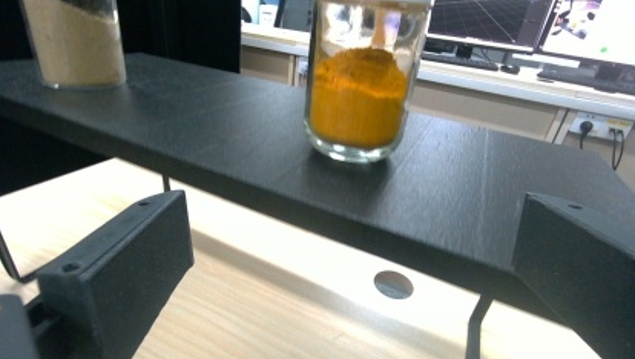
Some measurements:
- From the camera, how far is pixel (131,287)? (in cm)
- The depth is 7 centimeters.
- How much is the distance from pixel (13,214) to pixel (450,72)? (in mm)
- Roughly 1553 millimeters.
